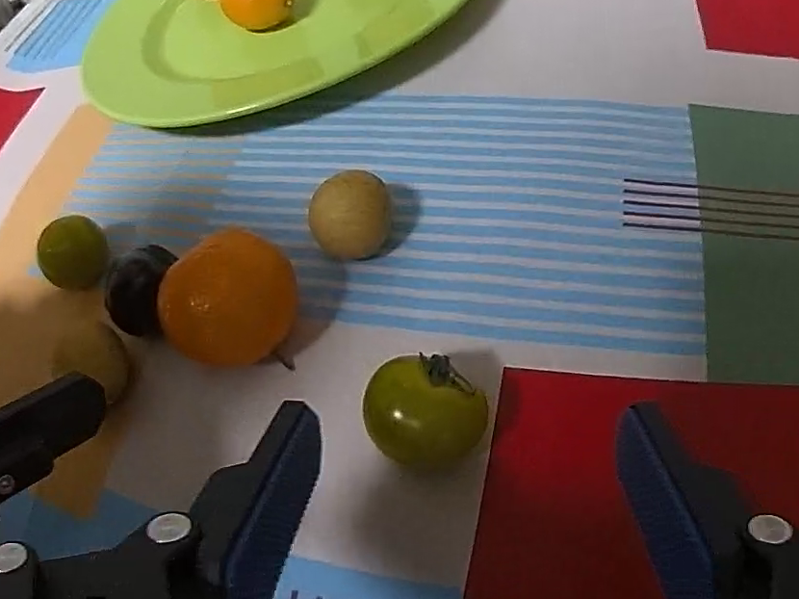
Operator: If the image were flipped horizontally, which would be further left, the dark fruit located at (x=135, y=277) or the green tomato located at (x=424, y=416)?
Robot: the green tomato
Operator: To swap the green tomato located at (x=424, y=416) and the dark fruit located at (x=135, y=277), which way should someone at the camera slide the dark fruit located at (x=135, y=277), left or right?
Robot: right
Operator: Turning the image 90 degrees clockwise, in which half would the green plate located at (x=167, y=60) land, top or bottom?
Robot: top
